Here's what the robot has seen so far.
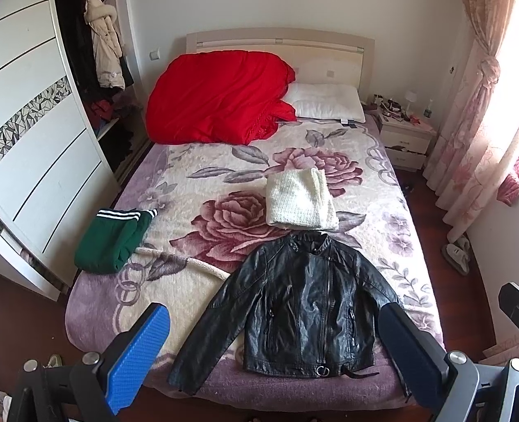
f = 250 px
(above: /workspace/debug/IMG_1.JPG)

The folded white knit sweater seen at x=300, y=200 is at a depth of 0.87 m.
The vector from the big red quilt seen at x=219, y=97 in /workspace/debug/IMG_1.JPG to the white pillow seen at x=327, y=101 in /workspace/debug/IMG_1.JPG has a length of 0.69 m.
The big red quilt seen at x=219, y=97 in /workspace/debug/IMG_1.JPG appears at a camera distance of 1.23 m.
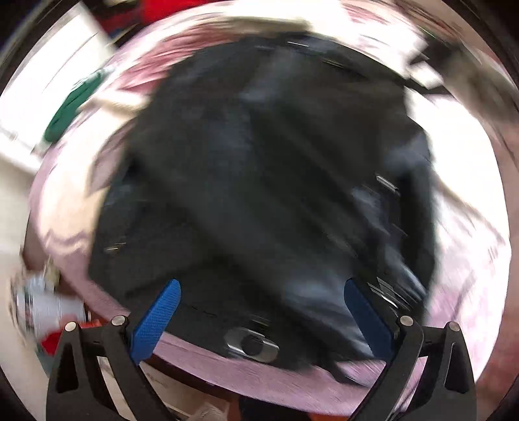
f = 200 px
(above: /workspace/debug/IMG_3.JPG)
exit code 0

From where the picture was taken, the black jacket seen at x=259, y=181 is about 0.18 m away.
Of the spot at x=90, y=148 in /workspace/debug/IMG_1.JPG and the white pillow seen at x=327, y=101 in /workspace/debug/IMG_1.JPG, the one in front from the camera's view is the spot at x=90, y=148 in /workspace/debug/IMG_1.JPG.
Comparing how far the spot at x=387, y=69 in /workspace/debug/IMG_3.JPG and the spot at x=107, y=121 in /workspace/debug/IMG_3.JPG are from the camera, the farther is the spot at x=107, y=121 in /workspace/debug/IMG_3.JPG.
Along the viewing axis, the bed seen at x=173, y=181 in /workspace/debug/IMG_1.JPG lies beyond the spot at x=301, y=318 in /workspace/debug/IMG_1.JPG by 0.46 m.
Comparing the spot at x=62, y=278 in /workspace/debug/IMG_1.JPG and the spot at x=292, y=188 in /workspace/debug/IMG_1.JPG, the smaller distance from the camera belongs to the spot at x=292, y=188 in /workspace/debug/IMG_1.JPG.
